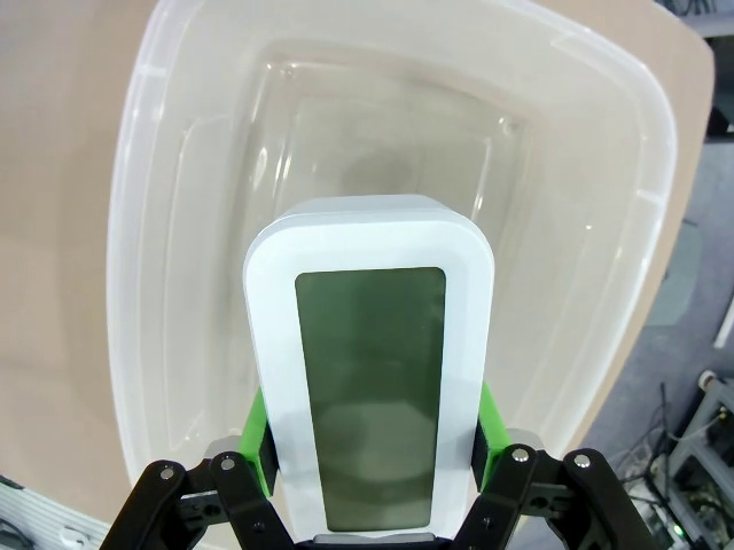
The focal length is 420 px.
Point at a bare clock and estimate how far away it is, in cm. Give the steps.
Pixel: (368, 377)
Endpoints: (258, 367), (482, 366)
Size in pixels = √((482 - 258)² + (367 - 366)²) = 224 px
Real size ≈ 6.0 cm
Distance = focal length · real size / size in pixels = 420 · 6.0 / 224 = 11.2 cm
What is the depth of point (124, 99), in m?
0.208
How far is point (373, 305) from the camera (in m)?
0.102
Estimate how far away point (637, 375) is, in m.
1.398
